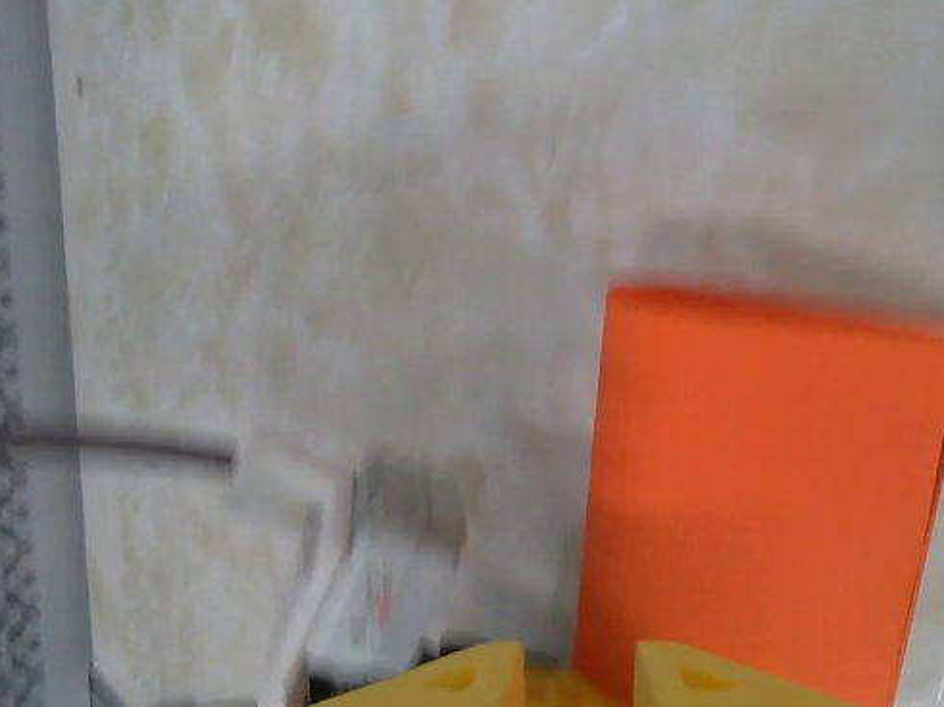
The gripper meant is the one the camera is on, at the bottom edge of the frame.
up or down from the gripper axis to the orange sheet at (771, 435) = down
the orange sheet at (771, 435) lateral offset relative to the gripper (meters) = 0.049 right
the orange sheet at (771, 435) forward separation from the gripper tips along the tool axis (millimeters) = 98
